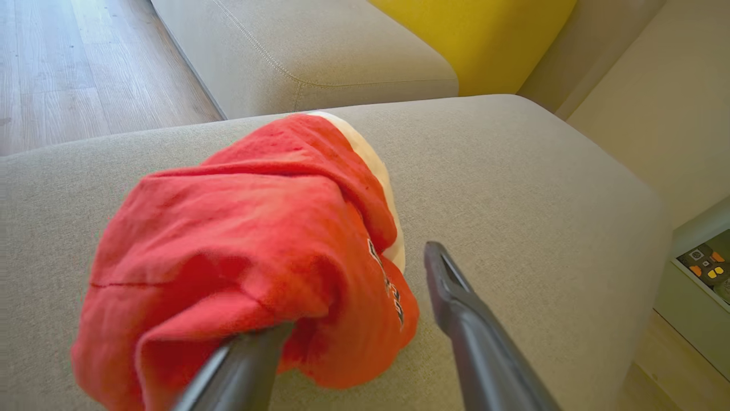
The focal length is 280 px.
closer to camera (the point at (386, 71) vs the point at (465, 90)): the point at (386, 71)
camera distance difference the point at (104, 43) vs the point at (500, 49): 27.7 cm
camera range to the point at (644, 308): 32.5 cm
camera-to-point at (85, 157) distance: 26.5 cm
